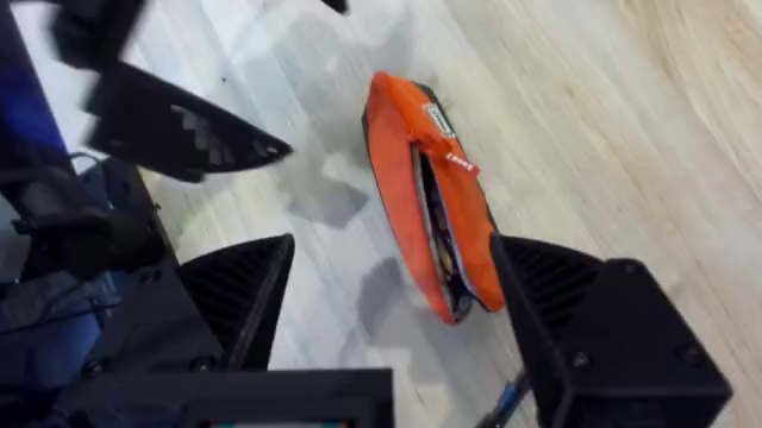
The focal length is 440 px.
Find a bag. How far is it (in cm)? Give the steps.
Position in the image: (392, 178)
Edge pixels: (399, 77), (466, 314)
Span in the image = √((466 − 399)² + (314 − 77)²) = 246 px
Actual span ≈ 21.8 cm
Depth = focal length × actual span ÷ span in the image = 440 × 21.8 ÷ 246 = 39.0 cm
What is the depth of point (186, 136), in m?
0.235
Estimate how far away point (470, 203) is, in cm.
34.2
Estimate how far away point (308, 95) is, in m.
0.463
